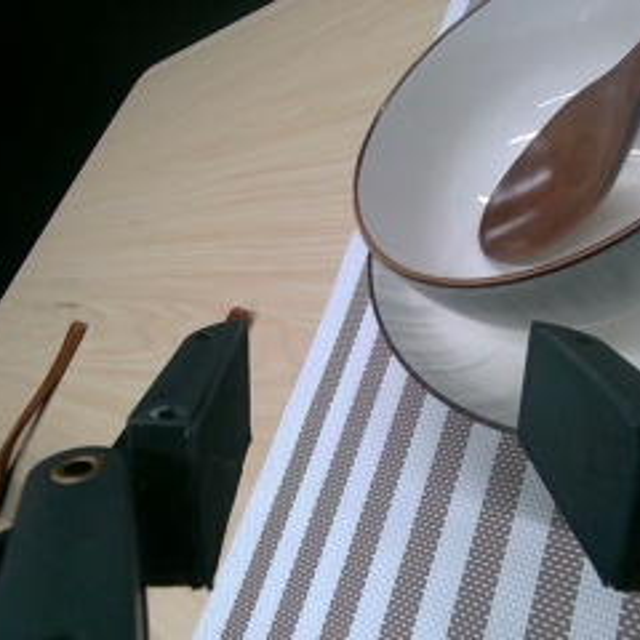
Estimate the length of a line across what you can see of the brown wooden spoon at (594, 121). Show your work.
Real size ≈ 2.3 cm
Edges: (568, 101), (629, 149)
Size in pixels = √((629 − 568)² + (149 − 101)²) = 78 px
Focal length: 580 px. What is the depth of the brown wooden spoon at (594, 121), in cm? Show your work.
Depth = focal length × real size / size in pixels = 580 × 2.3 / 78 = 17.1 cm
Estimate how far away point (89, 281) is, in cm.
48.9
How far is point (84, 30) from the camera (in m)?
1.20
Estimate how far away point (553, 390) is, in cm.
8.7
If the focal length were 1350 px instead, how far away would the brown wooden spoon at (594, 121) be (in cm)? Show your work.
Depth = focal length × real size / size in pixels = 1350 × 2.3 / 78 = 39.8 cm
